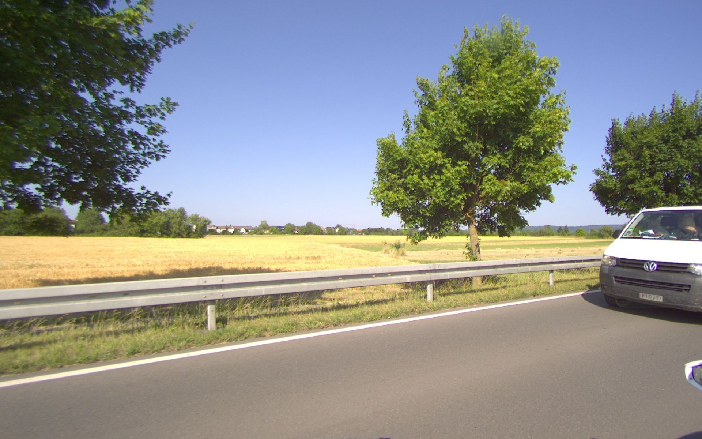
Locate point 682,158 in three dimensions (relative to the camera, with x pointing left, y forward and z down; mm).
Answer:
(-15701, 17197, -2901)

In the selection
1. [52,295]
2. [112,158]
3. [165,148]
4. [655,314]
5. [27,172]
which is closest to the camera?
[27,172]

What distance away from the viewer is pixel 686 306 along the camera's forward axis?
21.9 ft

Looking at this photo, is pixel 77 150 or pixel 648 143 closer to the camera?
pixel 77 150

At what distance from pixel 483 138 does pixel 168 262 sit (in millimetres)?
16395

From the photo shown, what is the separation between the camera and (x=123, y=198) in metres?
8.28

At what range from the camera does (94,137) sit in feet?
24.6

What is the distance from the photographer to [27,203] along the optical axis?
7.26 meters

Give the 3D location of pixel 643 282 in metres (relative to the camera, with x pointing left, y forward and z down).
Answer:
(-5.45, 6.77, 1.10)

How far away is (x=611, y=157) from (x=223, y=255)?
982 inches

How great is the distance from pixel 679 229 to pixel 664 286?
85.4 inches

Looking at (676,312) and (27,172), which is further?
(676,312)

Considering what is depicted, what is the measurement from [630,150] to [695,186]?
3274mm

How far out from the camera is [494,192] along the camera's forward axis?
391 inches

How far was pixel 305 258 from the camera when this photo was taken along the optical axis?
25.1m

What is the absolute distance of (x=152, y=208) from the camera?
8.66 metres

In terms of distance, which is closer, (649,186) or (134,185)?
(134,185)

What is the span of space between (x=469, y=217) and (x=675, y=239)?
5.84m

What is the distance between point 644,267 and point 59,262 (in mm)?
23246

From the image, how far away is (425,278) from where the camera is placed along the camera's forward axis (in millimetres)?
6897

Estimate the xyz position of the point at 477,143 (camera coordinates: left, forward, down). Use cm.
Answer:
(-354, 1029, -216)

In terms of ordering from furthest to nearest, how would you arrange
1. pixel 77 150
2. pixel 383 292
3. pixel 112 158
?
1. pixel 383 292
2. pixel 112 158
3. pixel 77 150

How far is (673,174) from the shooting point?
57.7 feet
